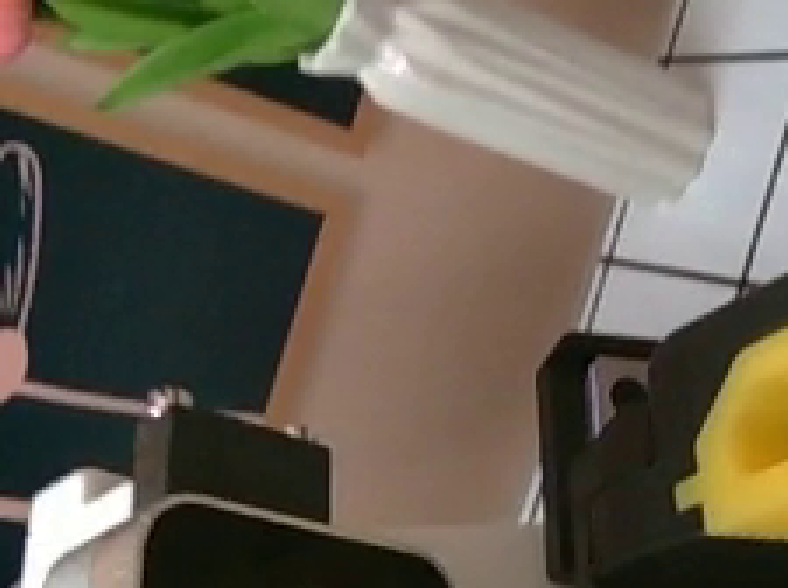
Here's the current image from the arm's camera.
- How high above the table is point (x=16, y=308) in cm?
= 24.2
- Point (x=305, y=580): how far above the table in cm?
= 31.2
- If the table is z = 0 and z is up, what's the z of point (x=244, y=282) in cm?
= 14.3
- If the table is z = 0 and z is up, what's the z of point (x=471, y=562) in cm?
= 28.4
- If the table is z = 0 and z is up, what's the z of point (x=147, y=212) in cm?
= 19.7
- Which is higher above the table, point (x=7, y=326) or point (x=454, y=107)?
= point (x=7, y=326)
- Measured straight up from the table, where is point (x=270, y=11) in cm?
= 21.4
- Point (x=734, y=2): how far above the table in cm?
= 0.0
